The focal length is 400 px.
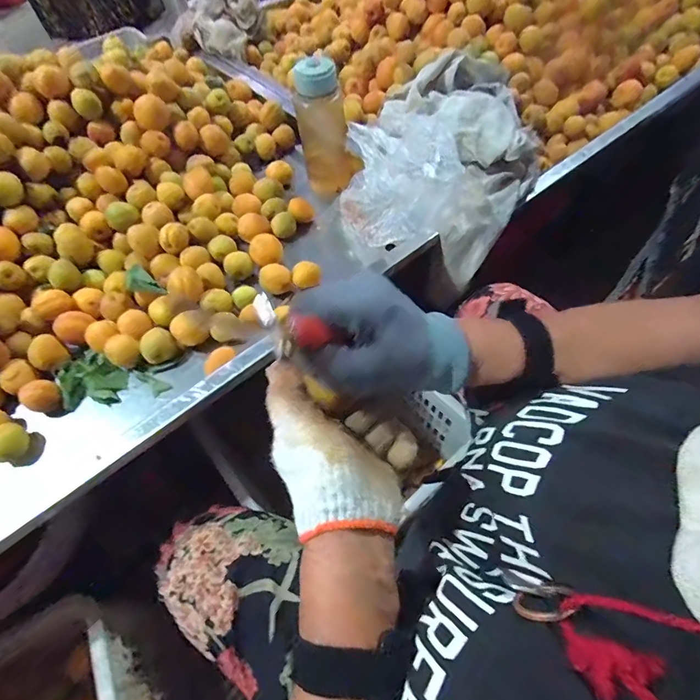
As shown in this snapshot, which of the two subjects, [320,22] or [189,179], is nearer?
[189,179]

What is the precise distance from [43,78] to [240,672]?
90.9cm

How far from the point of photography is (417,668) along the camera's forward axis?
0.190 meters

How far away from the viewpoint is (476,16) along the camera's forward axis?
80.7 centimetres

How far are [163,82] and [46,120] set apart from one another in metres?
0.208

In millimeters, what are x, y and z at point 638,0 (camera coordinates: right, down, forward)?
(698, -844, 959)

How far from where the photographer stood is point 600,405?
0.762 feet

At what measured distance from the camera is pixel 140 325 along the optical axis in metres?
0.576

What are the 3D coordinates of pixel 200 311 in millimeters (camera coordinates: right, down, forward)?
(-212, -54, 562)

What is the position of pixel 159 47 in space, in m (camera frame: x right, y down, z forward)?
(-0.475, -0.753, 0.987)

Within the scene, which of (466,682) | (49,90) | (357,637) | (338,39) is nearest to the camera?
(466,682)

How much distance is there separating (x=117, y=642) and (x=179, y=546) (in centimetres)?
22.9

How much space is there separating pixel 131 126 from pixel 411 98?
496 millimetres

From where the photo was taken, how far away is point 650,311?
307 mm

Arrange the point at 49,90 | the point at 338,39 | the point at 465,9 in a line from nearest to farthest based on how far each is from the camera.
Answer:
1. the point at 49,90
2. the point at 465,9
3. the point at 338,39

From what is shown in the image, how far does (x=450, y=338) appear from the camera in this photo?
0.276 m

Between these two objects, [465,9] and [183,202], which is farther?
[465,9]

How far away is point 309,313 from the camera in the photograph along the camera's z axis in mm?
238

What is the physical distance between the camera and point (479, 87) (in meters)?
0.690

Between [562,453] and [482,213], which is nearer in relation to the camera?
[562,453]

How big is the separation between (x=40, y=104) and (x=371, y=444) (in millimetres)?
825

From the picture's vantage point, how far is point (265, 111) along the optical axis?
0.808 m

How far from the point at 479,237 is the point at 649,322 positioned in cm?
32.9
